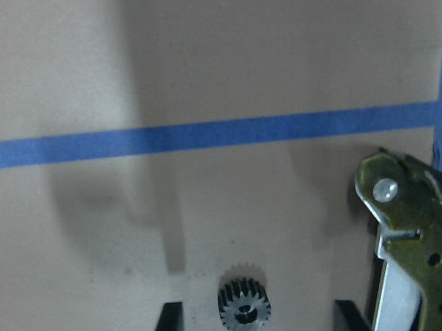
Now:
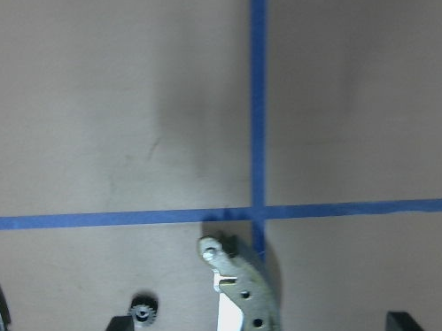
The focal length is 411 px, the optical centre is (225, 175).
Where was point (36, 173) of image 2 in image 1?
[32, 48]
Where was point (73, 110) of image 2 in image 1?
out of view
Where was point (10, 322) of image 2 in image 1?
out of view
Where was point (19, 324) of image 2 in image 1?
out of view
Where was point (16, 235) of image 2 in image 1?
out of view
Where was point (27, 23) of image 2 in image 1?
out of view
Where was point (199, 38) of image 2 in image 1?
out of view
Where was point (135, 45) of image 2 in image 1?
out of view
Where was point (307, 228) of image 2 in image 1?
out of view
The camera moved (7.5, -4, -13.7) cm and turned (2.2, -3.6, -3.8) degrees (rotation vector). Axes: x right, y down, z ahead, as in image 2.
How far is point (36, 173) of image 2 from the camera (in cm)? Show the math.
In image 1: (32, 48)
Lens distortion: small
With the camera's turn undone = (32, 48) rotated by (-2.2, 3.6, 3.8) degrees = (73, 57)
Disparity in y = 57 - 173 = -116 px
Pixels from centre = 57 - 175 = -118 px
Depth = (focal length * move down - pixels from centre * move ahead) / disparity = (411 * (-4) - (-118) * (-13.7)) / (-116) = (-1644 - 1616.6) / (-116) = -3260.6 / (-116) = 28.1 cm
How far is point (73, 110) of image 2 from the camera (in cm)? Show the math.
In image 1: out of view, so can't triangulate
Depth by eye ~ 26.5 cm
